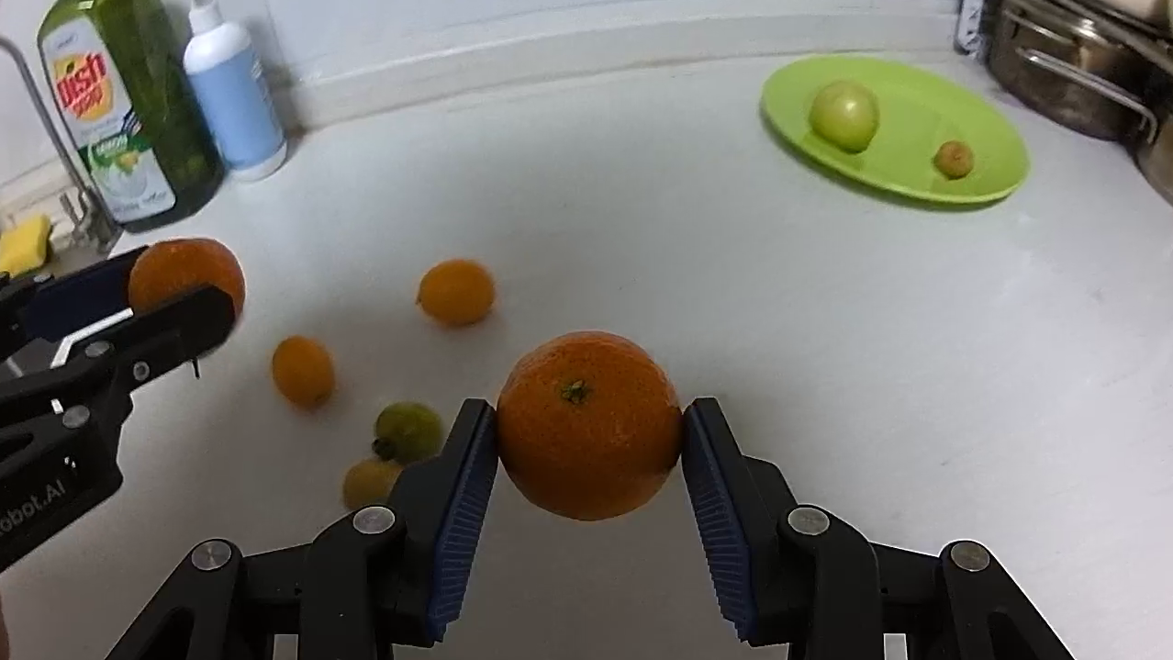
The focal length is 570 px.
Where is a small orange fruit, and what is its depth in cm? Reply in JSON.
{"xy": [588, 418], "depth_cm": 10.6}
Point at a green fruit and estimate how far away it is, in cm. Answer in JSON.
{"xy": [843, 111], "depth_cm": 34.8}
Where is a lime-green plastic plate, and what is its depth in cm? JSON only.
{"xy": [925, 111], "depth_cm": 41.6}
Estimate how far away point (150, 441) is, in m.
0.231
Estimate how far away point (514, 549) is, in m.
0.195
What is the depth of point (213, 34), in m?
0.341
